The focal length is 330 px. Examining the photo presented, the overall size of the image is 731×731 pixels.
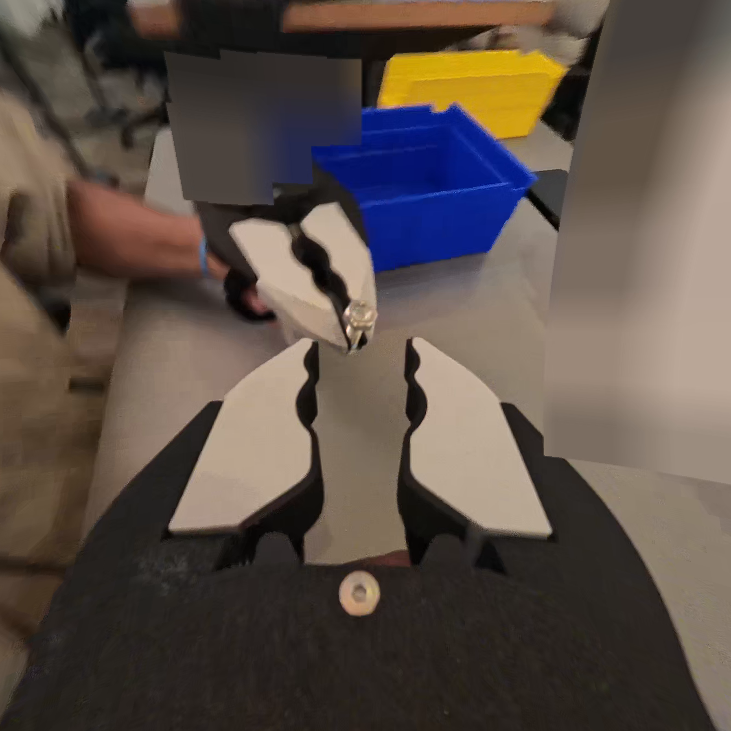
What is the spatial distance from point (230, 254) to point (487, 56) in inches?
27.69

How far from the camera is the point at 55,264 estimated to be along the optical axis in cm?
32.8

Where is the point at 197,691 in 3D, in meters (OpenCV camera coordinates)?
(-0.021, 0.040, 0.040)

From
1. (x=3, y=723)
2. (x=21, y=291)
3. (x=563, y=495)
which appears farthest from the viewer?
(x=21, y=291)

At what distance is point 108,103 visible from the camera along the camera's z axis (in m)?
2.264

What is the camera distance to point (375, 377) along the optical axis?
1.104ft

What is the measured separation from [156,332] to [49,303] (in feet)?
0.490

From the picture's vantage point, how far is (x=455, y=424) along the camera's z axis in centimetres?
8.5

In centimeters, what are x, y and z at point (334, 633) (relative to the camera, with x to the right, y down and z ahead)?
(-0.4, 3.7, 4.5)

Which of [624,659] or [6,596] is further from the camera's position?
[6,596]

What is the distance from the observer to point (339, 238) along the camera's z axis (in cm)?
19.1

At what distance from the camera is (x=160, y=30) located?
539mm

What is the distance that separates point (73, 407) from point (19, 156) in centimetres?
23.1

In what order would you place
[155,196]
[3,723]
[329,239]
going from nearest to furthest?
1. [3,723]
2. [329,239]
3. [155,196]

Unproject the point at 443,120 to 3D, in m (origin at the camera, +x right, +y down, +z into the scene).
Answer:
(0.111, -0.351, 0.471)

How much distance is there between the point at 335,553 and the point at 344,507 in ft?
0.108

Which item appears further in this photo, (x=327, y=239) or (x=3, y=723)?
(x=327, y=239)

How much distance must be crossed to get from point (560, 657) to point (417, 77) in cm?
76.8

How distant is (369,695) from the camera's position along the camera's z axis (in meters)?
0.040

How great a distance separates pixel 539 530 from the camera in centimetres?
6.2

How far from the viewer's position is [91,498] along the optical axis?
10.41 inches

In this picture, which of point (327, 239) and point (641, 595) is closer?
point (641, 595)

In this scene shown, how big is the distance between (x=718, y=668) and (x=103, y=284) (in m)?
1.309
